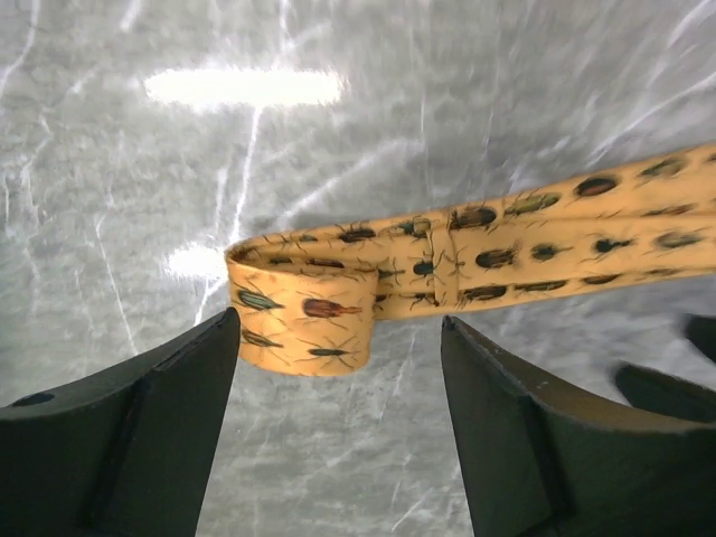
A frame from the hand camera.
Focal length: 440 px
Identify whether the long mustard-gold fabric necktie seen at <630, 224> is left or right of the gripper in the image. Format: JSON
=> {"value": "right"}
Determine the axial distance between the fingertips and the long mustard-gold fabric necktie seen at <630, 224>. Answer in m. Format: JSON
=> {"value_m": 0.094}
